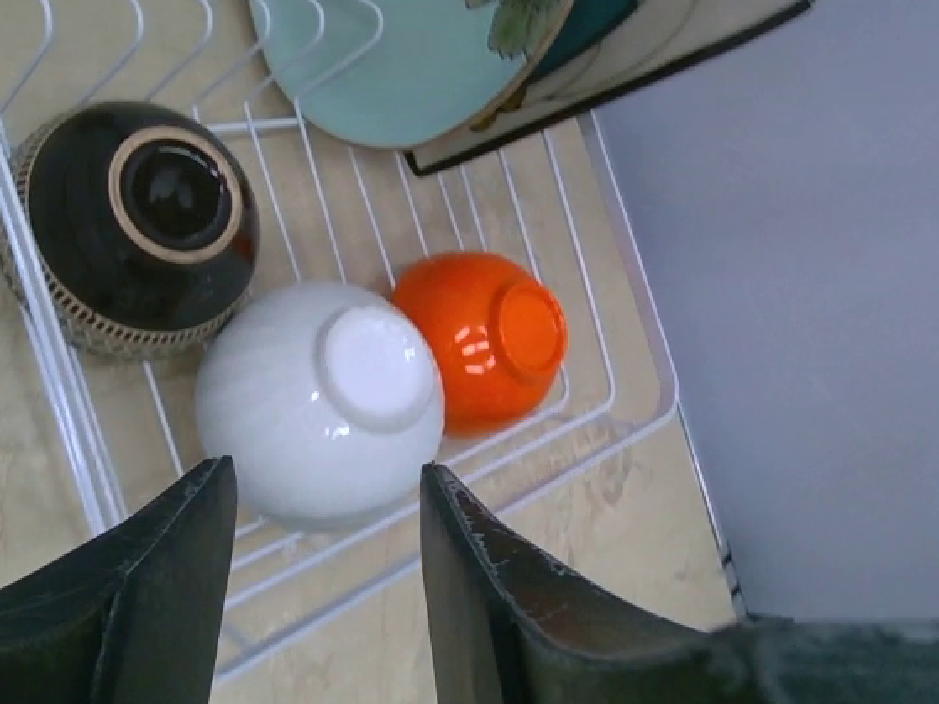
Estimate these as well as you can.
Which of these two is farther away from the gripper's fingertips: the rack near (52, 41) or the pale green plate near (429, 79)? rack
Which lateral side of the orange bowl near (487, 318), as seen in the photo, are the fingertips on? left
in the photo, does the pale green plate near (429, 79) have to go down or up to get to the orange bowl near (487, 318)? down
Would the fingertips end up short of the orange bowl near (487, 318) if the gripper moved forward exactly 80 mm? Yes.
